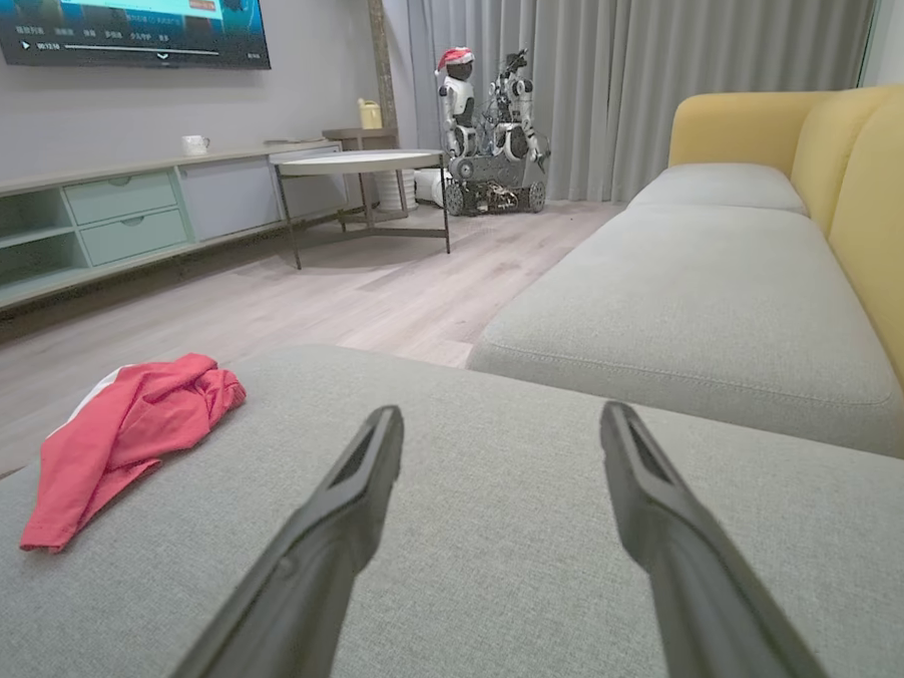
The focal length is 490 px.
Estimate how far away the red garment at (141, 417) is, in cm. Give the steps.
Real size ≈ 18.8 cm
Edges: (37, 500), (213, 361)
Size in the image = √((213 - 37)² + (500 - 361)²) = 224 px
Depth = focal length × real size / size in the image = 490 × 18.8 / 224 = 41.1 cm
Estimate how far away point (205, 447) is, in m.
0.429
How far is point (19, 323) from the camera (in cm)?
184.3
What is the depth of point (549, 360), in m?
0.665
